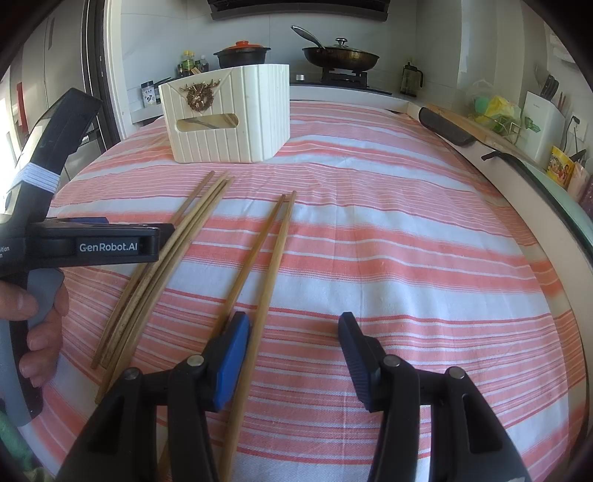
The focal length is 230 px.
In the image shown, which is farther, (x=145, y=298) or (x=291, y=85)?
(x=291, y=85)

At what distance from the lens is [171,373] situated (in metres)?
0.066

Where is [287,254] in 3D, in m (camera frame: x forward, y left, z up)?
(0.161, 0.004, 0.001)

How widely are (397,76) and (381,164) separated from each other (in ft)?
3.723

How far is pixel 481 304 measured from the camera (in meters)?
0.125

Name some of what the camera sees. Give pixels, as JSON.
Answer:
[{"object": "frying pan", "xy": [341, 57]}, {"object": "black pot", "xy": [243, 55]}, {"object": "wooden board", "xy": [480, 132]}]

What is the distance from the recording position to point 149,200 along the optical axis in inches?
8.53

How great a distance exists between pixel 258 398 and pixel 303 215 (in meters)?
0.144

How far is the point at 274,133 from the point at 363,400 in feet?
0.927

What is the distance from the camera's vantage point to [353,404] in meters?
0.092

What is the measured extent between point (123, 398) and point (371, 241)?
17.8cm

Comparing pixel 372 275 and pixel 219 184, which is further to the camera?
pixel 219 184

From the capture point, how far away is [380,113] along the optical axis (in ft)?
1.699

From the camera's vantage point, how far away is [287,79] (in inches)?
9.77

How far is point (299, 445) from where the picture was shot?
78 millimetres

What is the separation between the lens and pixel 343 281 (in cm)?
14.4

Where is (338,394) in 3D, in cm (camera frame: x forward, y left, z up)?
(9.6, -2.3, -6.8)

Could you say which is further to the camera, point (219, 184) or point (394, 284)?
point (219, 184)
